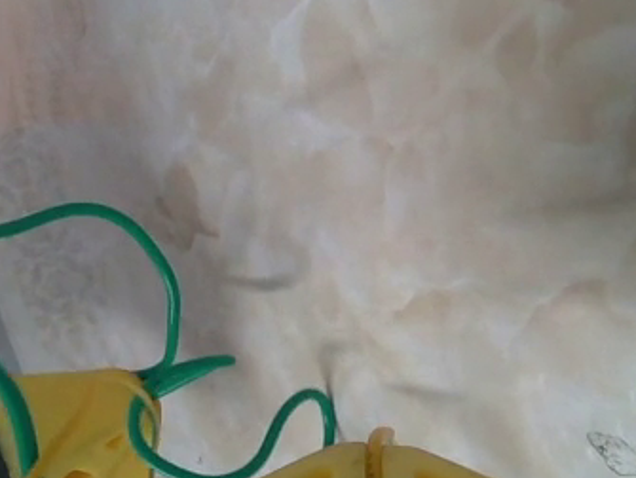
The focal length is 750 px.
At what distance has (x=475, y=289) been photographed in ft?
0.444

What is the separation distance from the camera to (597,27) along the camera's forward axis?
0.096m

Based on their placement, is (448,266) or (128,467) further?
(128,467)

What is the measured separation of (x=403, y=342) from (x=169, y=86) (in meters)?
0.107

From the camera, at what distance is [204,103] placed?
203mm

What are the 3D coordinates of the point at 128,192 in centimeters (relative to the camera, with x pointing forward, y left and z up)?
(28.0, 6.9, 1.7)

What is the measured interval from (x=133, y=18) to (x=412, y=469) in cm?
18.0

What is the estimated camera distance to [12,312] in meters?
0.627

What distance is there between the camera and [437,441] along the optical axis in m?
0.163

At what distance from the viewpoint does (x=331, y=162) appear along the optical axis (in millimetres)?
161

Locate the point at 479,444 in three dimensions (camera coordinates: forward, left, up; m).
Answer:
(0.151, -0.033, -0.041)

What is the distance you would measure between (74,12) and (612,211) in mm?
219

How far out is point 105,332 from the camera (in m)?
0.385

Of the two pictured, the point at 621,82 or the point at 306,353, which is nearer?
the point at 621,82

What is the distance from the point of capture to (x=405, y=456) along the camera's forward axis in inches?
3.41

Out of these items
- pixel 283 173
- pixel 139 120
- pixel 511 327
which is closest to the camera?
pixel 511 327

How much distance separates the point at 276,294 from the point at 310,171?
0.048 metres

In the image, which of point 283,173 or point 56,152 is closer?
point 283,173

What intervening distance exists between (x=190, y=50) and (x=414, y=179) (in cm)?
8.8

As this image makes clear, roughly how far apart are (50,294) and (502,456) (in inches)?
14.95

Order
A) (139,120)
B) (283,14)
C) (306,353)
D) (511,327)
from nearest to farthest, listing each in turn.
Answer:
(511,327), (283,14), (306,353), (139,120)

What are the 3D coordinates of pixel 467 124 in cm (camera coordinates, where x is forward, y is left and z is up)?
(12.2, -2.5, 1.9)

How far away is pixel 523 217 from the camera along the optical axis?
119 millimetres
